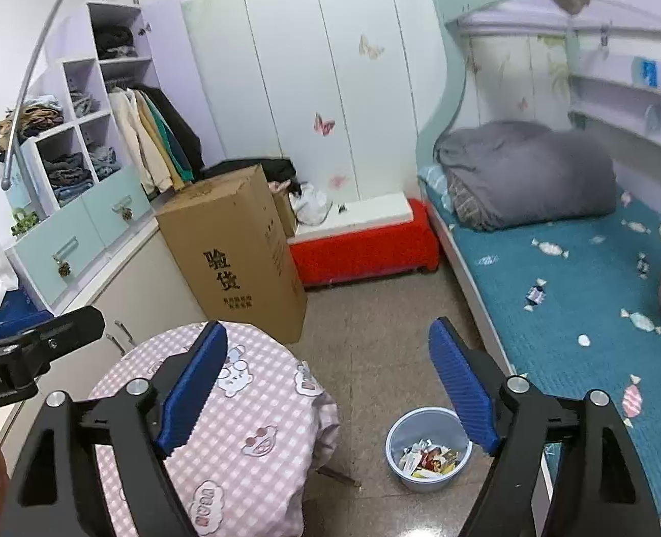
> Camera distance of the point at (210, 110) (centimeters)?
158.6 cm
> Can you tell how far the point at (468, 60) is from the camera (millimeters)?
1352 mm
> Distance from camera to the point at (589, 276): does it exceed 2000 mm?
nope
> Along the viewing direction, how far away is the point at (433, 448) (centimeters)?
89.8 cm
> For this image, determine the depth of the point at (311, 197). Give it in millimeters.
1716 mm
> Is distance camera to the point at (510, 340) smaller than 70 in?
yep
